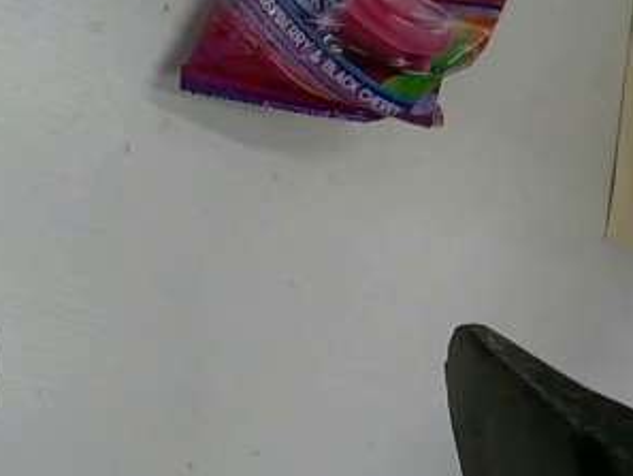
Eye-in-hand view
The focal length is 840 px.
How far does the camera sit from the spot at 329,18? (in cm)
32.2 cm
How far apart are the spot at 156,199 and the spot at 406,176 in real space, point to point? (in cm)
15.8 cm
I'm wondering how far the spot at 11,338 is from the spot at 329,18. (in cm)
17.0 cm
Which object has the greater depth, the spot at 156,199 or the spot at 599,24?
the spot at 599,24
